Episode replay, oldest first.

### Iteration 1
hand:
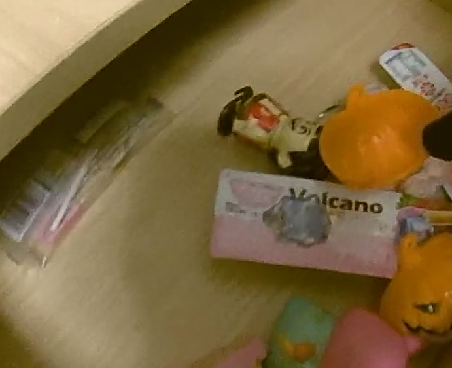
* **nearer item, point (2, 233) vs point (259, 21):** point (2, 233)
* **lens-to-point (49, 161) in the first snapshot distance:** 258mm

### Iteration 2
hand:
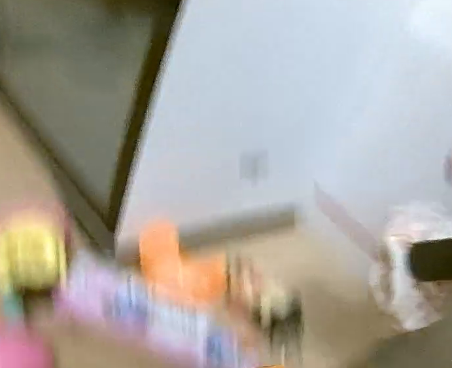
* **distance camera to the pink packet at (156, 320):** 253mm
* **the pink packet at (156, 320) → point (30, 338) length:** 70mm
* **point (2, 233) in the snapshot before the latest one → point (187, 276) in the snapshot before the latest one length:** 103mm
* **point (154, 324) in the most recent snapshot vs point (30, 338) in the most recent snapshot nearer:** point (30, 338) in the most recent snapshot
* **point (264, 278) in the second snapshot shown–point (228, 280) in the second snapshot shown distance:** 28mm
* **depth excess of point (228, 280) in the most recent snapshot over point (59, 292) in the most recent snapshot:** 48mm
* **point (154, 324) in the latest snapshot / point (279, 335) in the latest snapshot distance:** 78mm
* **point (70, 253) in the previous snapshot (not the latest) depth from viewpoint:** 234mm
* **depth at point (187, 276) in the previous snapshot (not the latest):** 231mm
